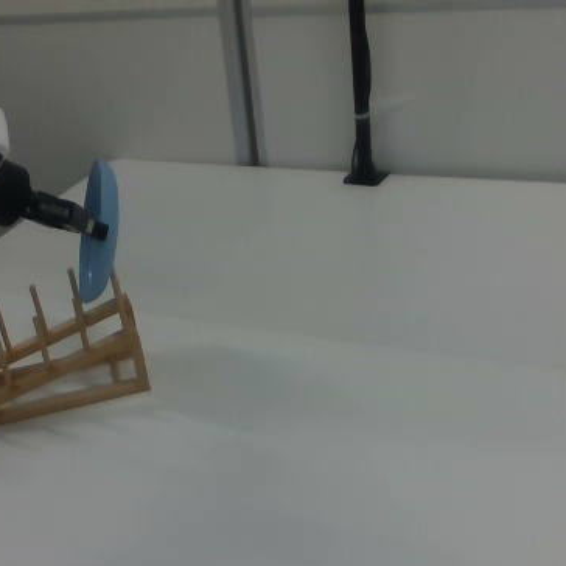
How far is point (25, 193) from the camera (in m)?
1.082
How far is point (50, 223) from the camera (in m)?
1.130
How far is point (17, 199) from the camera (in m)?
1.078
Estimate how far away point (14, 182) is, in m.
1.073
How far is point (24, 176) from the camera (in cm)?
108.5
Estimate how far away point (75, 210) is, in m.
1.107
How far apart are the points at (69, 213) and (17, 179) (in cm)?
6.9
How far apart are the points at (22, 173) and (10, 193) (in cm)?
3.3
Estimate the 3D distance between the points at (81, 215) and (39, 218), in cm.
5.1
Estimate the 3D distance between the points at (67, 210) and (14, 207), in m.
0.060
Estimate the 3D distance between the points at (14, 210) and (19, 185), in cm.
2.9
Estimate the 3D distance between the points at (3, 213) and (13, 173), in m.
0.047
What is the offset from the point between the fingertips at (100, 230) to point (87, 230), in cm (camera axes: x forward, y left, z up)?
-2.4, 1.2, -0.4
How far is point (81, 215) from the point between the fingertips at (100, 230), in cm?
6.2
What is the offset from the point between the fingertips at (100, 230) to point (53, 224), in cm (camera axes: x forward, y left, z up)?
-6.4, 4.7, -0.2
